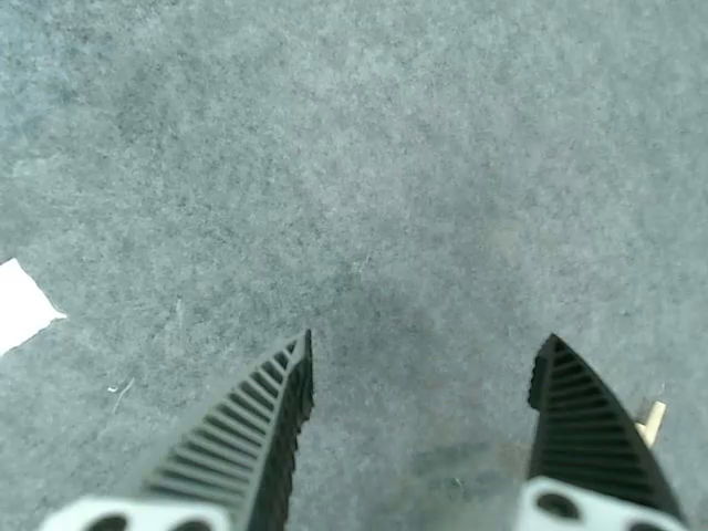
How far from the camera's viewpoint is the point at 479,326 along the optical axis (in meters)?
0.20

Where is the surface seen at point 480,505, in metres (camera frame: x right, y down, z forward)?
(0.053, 0.098, 0.206)

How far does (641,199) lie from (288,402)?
0.19 m

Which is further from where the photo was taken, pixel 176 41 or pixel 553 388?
pixel 176 41

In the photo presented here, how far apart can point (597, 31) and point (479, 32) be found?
55 millimetres

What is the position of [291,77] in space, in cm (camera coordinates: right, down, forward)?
(-2.1, -6.5, 17.2)

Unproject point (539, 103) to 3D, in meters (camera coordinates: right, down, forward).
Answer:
(0.075, -0.065, 0.200)

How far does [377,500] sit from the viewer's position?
0.19 meters

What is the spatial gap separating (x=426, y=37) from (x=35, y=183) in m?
0.14

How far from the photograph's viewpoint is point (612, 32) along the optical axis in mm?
208

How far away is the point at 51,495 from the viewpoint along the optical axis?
16.0 cm

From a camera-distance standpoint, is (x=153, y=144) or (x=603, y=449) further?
(x=153, y=144)

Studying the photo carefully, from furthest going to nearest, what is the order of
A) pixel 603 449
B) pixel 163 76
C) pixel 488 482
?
pixel 488 482, pixel 163 76, pixel 603 449

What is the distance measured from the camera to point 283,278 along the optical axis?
0.18m

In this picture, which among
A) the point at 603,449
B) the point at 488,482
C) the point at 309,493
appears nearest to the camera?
the point at 603,449

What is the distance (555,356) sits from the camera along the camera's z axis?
10.9cm

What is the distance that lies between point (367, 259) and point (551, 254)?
8.0 cm

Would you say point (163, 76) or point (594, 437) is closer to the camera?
point (594, 437)

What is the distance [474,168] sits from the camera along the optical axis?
0.19m

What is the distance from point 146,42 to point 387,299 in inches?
4.64

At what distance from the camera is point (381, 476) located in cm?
19.3

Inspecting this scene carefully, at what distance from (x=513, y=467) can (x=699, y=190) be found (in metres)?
0.15

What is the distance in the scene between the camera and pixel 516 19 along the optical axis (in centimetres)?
19.5
